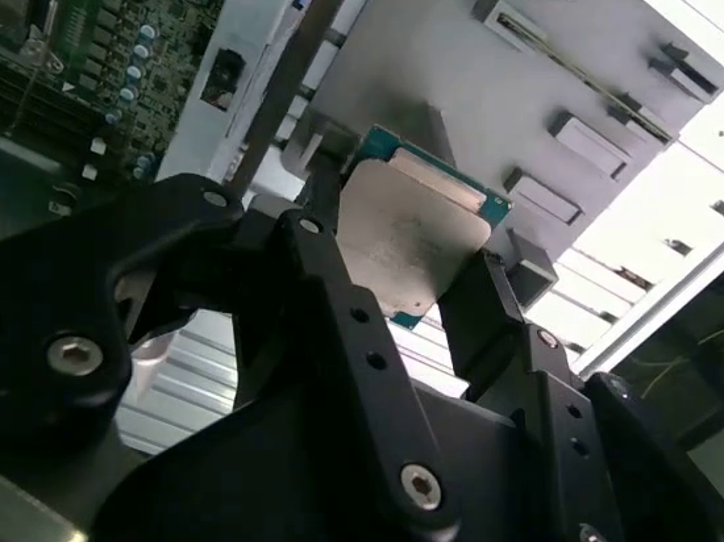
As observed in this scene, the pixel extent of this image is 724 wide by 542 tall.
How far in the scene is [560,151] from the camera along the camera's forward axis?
0.349 m

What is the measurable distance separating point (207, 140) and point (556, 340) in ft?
0.432

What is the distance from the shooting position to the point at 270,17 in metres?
0.159

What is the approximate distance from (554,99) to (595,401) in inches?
10.71

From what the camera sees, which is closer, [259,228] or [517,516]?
[517,516]

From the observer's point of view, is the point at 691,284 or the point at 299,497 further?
the point at 691,284

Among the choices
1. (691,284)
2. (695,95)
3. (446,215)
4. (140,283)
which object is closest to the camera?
(140,283)

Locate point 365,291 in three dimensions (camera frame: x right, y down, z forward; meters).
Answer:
(0.001, 0.004, 0.094)

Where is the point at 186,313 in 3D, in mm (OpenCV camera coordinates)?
(-34, 8, 102)

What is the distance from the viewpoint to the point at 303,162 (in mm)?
320

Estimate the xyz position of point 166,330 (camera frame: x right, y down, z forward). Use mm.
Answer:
(-38, 12, 102)

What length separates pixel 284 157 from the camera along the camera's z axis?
0.358 m

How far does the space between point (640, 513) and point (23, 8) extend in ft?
1.212

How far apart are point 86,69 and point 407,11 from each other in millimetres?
195

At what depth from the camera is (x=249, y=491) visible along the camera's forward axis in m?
0.061

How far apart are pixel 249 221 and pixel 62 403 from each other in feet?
0.205

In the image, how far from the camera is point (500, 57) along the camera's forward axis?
1.040 feet

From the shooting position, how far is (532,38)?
293mm

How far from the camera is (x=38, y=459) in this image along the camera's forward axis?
2.19 inches

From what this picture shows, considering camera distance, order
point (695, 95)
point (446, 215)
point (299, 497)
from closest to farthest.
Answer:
point (299, 497) → point (446, 215) → point (695, 95)

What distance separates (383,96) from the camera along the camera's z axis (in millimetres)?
333

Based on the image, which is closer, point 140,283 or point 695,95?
point 140,283

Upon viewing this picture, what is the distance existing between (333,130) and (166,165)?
0.547 ft
